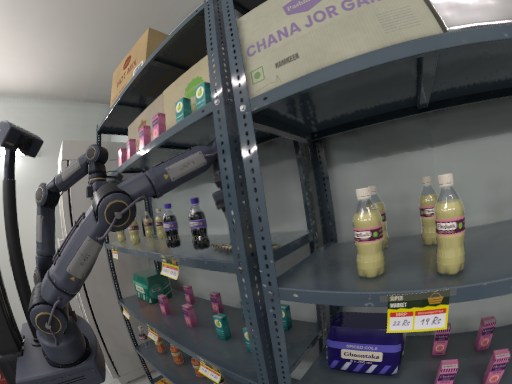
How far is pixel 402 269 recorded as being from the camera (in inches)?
14.12

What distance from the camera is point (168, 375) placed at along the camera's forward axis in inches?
35.74

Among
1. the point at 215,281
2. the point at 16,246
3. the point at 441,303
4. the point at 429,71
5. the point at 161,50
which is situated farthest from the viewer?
the point at 215,281

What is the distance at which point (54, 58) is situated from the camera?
1.104 m

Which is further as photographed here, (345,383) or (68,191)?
(68,191)

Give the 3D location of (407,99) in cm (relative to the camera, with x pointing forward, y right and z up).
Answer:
(48.8, 41.2, 25.1)

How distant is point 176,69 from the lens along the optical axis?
857 mm

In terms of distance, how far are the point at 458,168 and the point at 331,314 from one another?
25.68 inches

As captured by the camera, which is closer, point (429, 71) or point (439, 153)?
point (429, 71)

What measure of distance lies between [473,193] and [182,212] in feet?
4.493

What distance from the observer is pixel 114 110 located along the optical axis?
107.9 cm

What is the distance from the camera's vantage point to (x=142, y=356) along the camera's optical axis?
1.087 m

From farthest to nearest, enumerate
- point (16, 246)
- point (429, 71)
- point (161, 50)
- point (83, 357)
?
point (161, 50), point (16, 246), point (83, 357), point (429, 71)

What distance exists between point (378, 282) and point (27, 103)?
2940mm

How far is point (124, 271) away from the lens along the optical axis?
4.714 ft

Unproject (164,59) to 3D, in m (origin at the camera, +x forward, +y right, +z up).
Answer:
(0.782, -0.380, 0.550)

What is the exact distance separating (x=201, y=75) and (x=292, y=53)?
1.413ft

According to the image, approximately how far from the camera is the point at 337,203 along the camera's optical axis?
2.434ft

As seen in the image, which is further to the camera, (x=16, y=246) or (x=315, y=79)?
(x=16, y=246)

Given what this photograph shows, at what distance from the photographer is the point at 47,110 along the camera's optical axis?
155.1cm

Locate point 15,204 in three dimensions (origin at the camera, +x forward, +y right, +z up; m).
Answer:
(0.422, -0.748, -0.039)

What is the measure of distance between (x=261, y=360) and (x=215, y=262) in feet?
0.922

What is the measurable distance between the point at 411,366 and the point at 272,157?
88.8 cm
